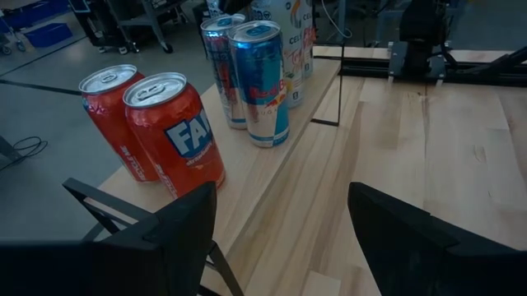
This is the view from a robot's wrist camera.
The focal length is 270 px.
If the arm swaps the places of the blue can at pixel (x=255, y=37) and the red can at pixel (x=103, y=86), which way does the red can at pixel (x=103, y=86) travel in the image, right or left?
Right.
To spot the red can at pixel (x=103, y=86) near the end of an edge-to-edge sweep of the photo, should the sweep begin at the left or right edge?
Right.
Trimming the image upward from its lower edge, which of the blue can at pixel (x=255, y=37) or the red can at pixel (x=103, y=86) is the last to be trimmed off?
The blue can.
